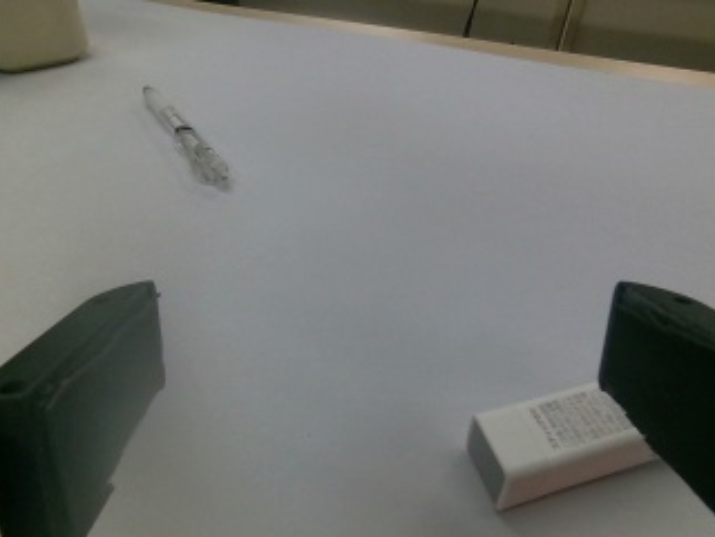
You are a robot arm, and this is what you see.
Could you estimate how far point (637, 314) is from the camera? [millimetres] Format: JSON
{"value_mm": 83}

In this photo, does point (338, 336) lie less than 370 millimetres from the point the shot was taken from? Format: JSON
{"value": true}

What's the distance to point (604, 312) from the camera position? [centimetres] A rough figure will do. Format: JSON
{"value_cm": 19}

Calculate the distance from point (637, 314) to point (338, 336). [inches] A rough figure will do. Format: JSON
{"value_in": 4}

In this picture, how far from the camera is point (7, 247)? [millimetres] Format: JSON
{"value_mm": 213}

